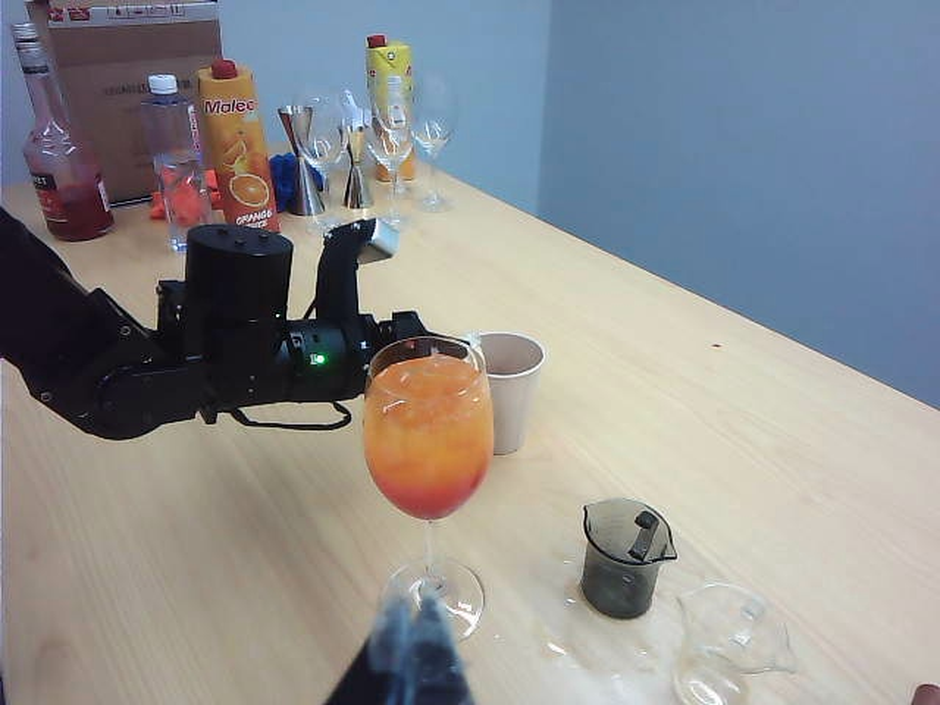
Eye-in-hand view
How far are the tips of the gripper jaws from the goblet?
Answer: Looks like 26.4 centimeters.
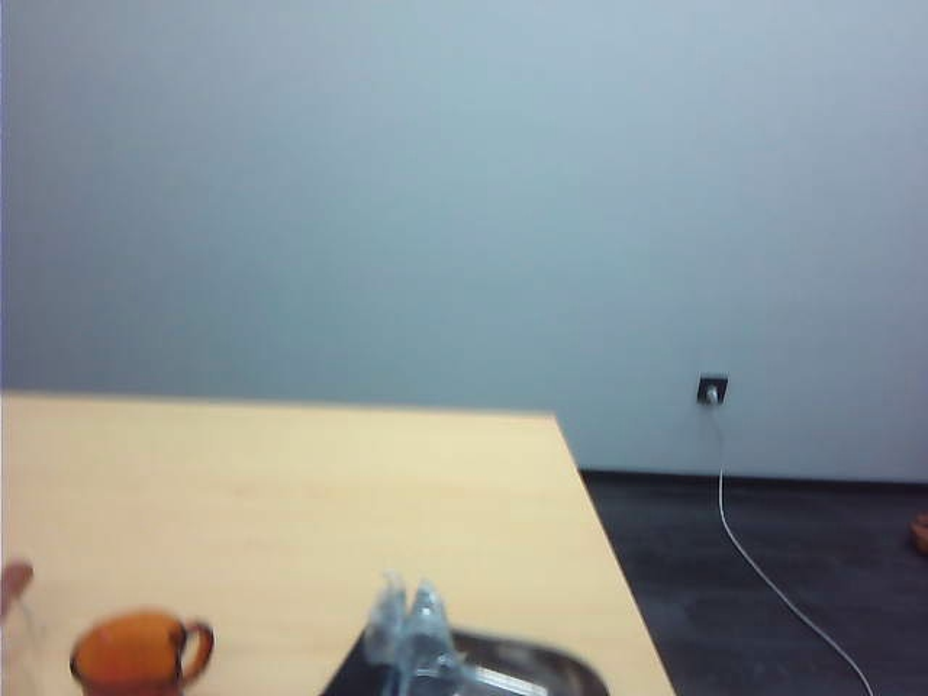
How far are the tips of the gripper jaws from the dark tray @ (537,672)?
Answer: Looks like 35.0 centimeters.
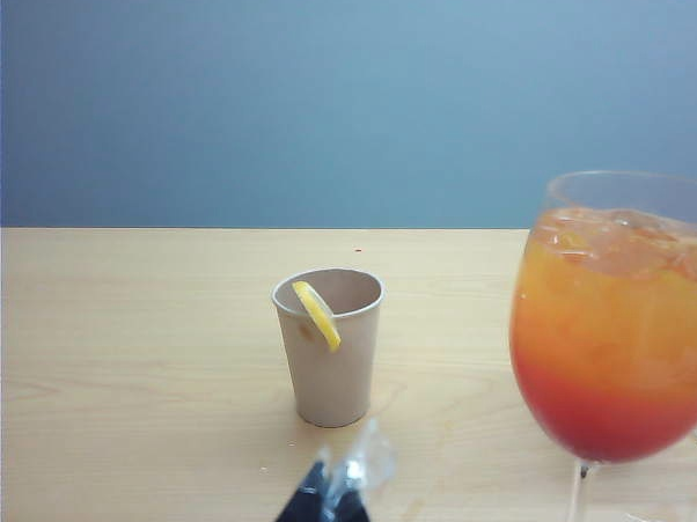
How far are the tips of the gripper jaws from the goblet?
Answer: Looks like 10.8 centimeters.
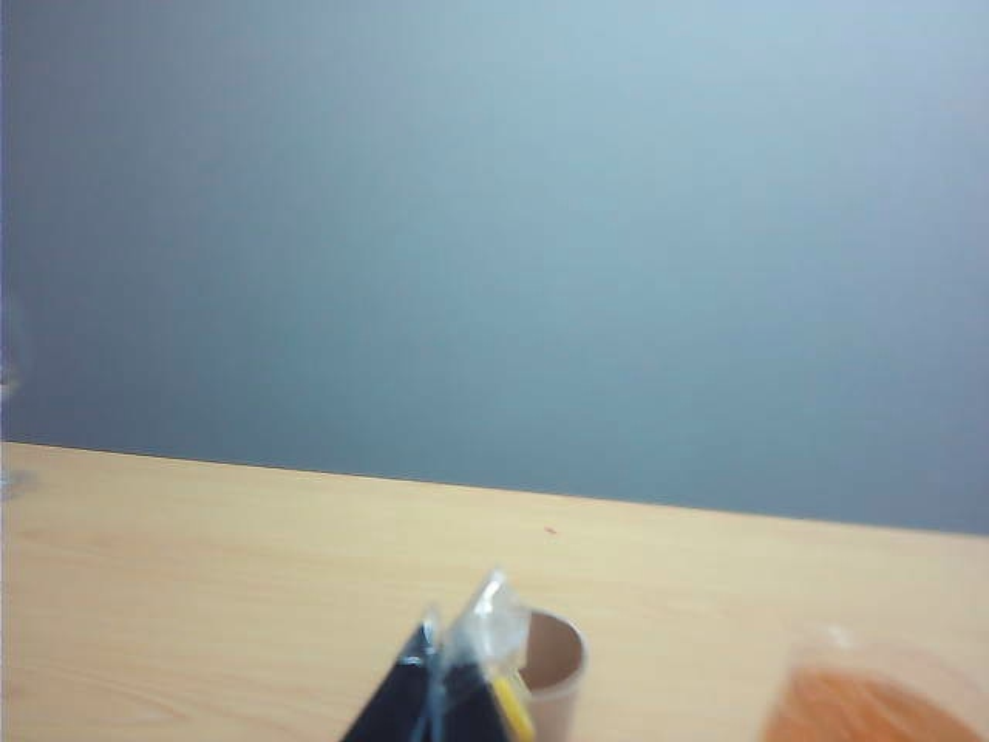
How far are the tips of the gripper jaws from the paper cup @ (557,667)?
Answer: Looks like 35.5 centimeters.
